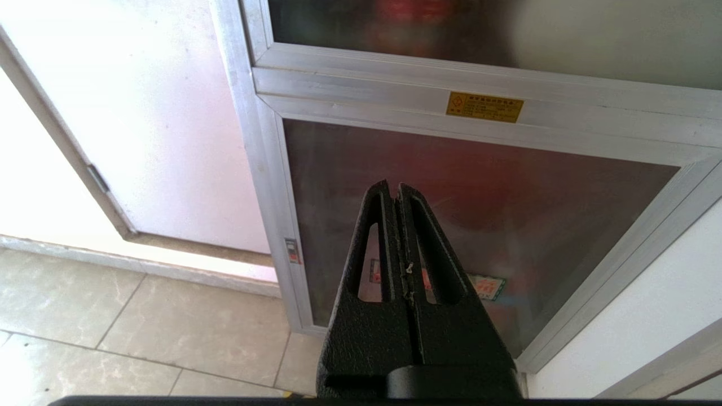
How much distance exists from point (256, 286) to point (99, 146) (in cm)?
62.6

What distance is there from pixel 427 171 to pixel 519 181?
0.133 meters

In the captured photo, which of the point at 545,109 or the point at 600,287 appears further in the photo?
the point at 600,287

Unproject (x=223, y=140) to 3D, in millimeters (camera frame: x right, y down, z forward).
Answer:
(-326, -149, 862)

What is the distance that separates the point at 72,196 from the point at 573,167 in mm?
1305

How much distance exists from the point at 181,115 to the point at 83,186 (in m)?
0.466

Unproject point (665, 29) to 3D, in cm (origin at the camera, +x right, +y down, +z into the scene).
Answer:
(31.4, -17.9, 37.0)

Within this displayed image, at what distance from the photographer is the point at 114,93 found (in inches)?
32.14

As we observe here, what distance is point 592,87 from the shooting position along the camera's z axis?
0.414 meters

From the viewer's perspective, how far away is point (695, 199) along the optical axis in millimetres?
476

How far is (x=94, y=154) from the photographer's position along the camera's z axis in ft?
3.208

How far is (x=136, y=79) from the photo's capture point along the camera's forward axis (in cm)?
77.8

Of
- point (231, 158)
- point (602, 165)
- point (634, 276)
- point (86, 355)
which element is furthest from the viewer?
point (86, 355)

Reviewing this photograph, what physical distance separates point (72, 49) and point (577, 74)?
93.3 centimetres

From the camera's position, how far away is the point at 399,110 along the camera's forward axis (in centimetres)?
48.0

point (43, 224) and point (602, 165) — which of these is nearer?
point (602, 165)

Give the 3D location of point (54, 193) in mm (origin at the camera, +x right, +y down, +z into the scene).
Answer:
(-932, -29, 1095)

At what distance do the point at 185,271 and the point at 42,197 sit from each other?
0.480 meters

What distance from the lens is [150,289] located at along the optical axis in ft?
4.220

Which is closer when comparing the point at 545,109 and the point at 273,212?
the point at 545,109

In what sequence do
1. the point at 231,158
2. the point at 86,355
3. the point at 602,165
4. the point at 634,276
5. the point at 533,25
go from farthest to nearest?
the point at 86,355 > the point at 231,158 > the point at 634,276 > the point at 602,165 > the point at 533,25

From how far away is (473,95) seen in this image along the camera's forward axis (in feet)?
1.464

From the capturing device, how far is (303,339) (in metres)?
1.177
